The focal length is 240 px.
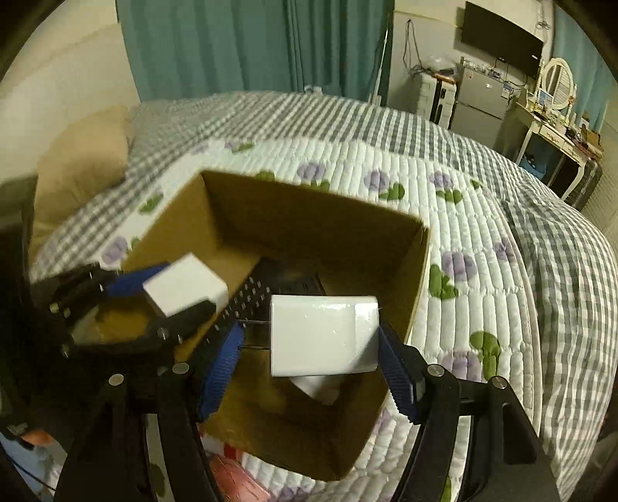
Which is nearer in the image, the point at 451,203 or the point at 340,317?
the point at 340,317

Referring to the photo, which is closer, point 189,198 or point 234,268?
point 189,198

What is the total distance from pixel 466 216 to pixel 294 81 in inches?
88.89

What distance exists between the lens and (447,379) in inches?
2.50

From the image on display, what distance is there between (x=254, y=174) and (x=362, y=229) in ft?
0.751

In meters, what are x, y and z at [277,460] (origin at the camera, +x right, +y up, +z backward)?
(-0.017, -0.112, -0.097)

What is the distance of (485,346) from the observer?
166 millimetres

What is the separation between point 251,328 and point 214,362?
0.504ft

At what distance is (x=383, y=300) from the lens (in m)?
0.226

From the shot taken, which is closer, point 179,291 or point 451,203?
point 179,291

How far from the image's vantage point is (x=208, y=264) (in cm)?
27.6

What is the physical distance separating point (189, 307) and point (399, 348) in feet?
0.400

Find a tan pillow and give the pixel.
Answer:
(85, 155)

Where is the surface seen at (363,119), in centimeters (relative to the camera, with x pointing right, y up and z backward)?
(11.0, 28.5, -41.5)

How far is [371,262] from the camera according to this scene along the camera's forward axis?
22.6 cm

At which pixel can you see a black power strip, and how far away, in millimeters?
[262,293], 237 millimeters

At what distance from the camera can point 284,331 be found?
97 mm

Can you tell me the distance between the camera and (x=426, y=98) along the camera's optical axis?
1.231 metres

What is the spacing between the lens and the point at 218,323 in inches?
8.82
